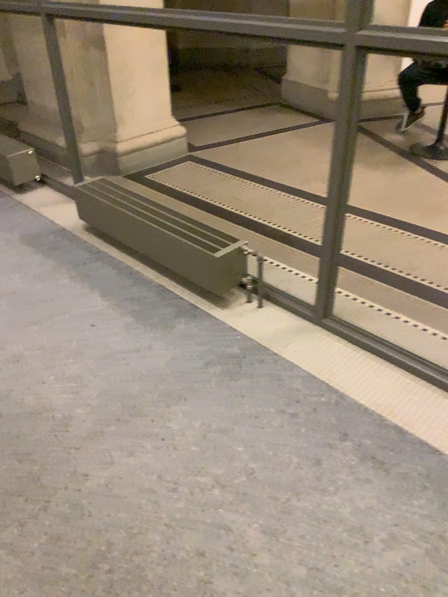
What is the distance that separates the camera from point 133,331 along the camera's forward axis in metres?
2.18

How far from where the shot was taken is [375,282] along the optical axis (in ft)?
8.07

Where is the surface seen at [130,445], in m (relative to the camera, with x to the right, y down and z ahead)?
(-0.31, 0.52, 1.67)

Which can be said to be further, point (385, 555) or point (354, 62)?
point (354, 62)

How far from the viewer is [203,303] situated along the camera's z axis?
2.34 metres

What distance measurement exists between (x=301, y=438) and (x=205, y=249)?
945 mm

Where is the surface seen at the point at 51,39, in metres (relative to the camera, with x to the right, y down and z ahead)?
(-0.98, -1.44, 2.81)

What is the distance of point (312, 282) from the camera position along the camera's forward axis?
8.28 feet

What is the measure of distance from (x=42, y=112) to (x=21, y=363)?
120 inches

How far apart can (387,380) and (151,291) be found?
3.85 ft

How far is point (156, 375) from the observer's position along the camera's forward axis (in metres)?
1.95

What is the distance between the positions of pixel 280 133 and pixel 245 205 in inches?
67.3

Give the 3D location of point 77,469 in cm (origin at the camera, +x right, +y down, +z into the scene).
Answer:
(-47, 57, 159)

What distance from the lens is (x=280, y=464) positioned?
5.23 ft

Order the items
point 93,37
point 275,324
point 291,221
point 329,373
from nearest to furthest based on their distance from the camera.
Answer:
point 329,373 → point 275,324 → point 291,221 → point 93,37

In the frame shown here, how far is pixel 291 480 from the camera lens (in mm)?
1542

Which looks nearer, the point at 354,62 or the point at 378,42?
the point at 378,42

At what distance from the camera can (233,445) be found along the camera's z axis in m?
1.66

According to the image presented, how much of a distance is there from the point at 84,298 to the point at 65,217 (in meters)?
0.99

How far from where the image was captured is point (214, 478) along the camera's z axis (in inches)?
61.2

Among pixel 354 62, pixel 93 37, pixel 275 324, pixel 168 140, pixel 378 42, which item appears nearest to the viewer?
pixel 378 42

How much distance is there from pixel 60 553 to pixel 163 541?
28 centimetres
